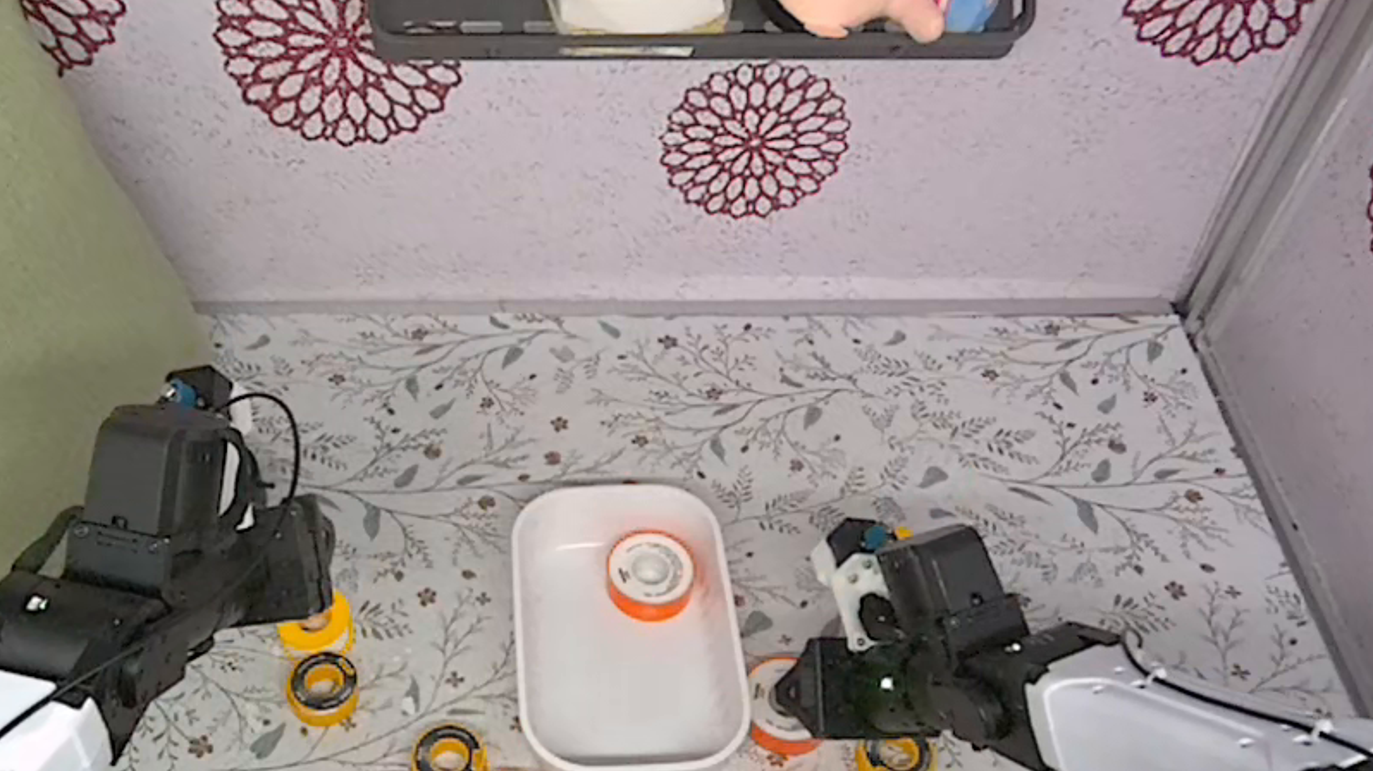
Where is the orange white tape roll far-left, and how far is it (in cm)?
(649, 573), 103.3 cm
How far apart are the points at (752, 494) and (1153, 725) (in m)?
0.532
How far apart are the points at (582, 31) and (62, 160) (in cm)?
38.9
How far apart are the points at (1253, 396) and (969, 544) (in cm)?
64.3
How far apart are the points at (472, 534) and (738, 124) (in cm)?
43.6
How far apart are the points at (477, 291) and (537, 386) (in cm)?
14.9
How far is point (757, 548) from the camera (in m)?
1.067
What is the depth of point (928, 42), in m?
0.898
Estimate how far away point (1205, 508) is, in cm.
109.3
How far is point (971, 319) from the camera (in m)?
1.239
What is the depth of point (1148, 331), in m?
1.233
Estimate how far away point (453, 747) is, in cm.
94.0
